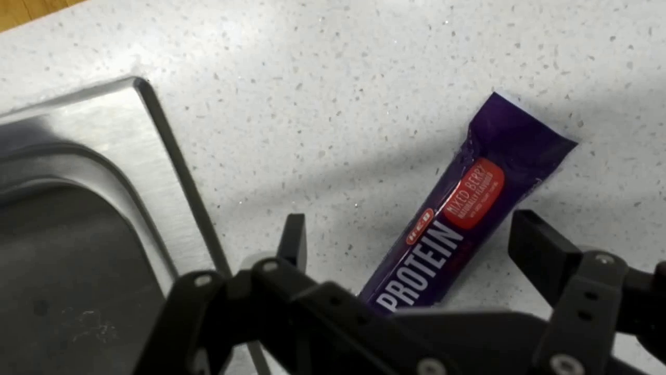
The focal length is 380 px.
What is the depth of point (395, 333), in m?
0.079
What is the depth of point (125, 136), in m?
0.210
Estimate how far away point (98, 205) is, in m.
0.360
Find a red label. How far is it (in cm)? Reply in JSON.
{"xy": [470, 201], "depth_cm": 18.7}
